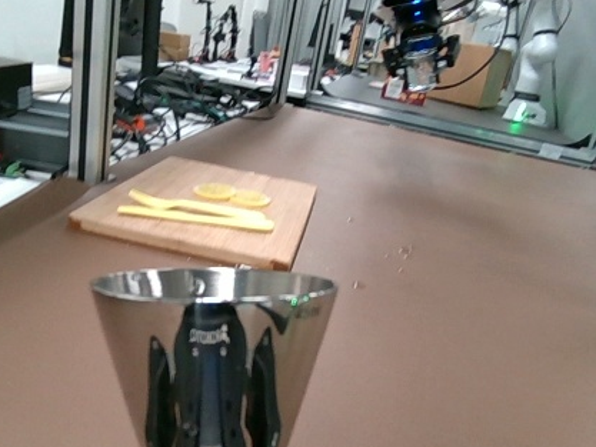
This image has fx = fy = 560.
> Depth estimate for the spot at pixel x=149, y=256, please. I need it in inches. Return JSON.
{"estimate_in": 21.3}
> distance from camera to the spot at pixel x=293, y=124? I need it in inches. Return JSON.
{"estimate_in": 58.6}
> distance from camera to the spot at pixel x=92, y=163? I need it in inches. Return JSON.
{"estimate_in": 27.0}
> Tell me the distance from the viewpoint to the spot at pixel x=376, y=160. I need it in inches. Return JSON.
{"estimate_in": 49.0}
> Assess if the spot at pixel x=415, y=150 is at a larger distance from the camera than the spot at pixel x=277, y=190. Return JSON.
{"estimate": true}
> Depth estimate for the spot at pixel x=360, y=227, please. I need it in inches. Return JSON.
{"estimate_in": 30.1}
